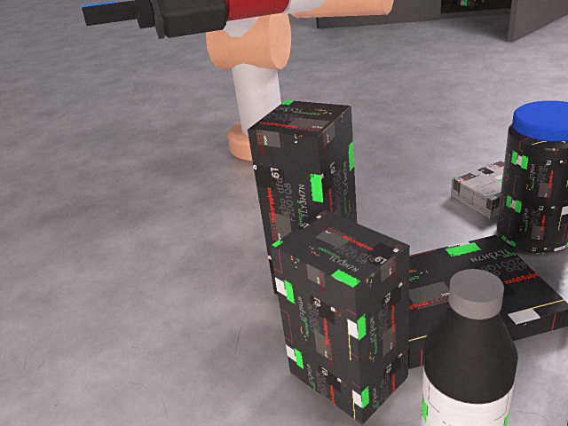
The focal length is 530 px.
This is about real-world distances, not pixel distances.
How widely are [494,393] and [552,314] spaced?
0.208 m

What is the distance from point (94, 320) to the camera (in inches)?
23.20

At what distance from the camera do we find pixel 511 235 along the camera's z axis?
0.602m

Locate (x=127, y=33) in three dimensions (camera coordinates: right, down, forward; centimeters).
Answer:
(-55.2, -63.3, 186.0)

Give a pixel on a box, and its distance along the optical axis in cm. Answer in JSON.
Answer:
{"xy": [303, 166], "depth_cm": 47.7}

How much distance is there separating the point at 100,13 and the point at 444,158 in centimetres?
53.9

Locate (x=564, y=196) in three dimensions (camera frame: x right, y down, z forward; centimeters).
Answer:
(29.3, -1.7, 55.2)

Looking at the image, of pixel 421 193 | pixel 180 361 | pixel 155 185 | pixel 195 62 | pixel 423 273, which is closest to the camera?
pixel 180 361

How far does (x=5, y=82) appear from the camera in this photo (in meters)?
1.493

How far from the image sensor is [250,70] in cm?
82.1

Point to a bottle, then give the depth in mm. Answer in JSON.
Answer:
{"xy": [469, 357], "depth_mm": 314}

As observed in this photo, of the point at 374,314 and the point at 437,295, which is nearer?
the point at 374,314

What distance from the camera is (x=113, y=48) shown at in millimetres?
1690

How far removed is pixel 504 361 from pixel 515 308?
8.00 inches

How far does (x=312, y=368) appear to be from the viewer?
45.8 cm

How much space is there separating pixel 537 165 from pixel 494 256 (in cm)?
10.5

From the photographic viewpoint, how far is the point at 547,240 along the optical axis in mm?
581

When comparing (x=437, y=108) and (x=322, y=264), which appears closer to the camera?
(x=322, y=264)

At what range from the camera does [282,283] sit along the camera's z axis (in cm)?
42.9
